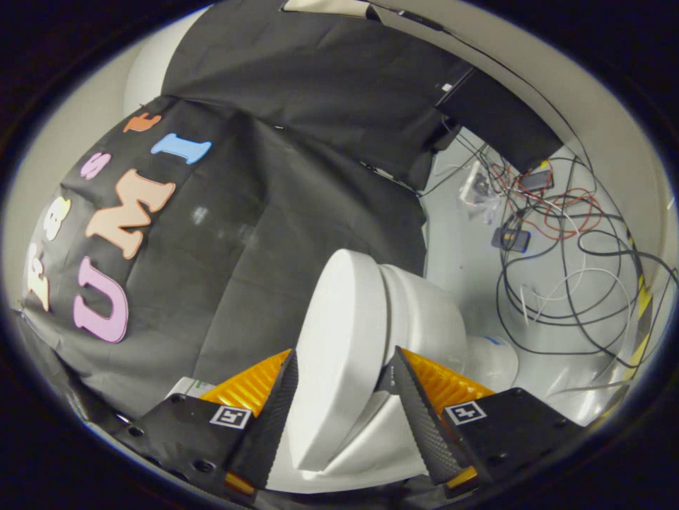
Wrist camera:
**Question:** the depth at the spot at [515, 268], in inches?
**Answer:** 17.1 inches

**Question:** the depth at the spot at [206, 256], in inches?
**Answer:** 27.2 inches

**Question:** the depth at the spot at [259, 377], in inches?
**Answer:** 3.8 inches

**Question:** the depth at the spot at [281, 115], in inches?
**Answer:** 34.6 inches

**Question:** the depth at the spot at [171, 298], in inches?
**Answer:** 23.6 inches

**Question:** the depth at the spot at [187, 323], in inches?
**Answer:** 23.6 inches

